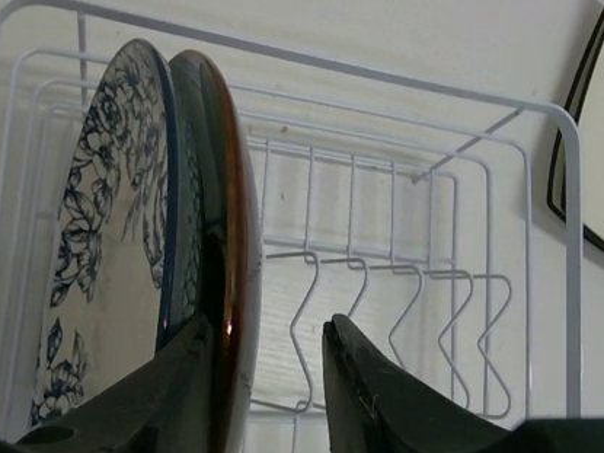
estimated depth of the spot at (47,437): 71 mm
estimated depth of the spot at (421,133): 429 mm
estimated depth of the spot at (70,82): 342 mm
